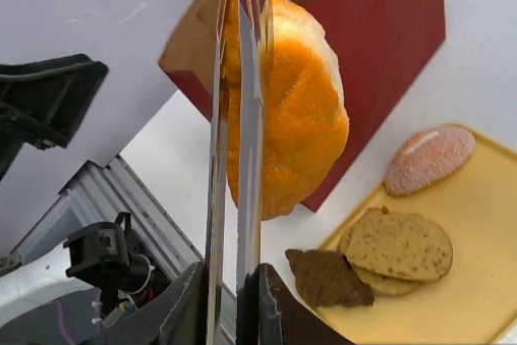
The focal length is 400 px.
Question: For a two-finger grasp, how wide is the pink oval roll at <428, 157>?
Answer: about 62 millimetres

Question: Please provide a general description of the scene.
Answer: A gripper holds an orange, bread-like item above a white surface, with a red box-like object behind it. To the right, a yellow tray holds a pinkish oval roll, tan bread-like pieces and a dark brown item. Metal framing and parts of other robotic equipment are visible on the left.

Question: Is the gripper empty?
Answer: No, the gripper is holding an orange, bread-like item.

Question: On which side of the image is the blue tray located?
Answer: The tray is yellow; it is on the right.

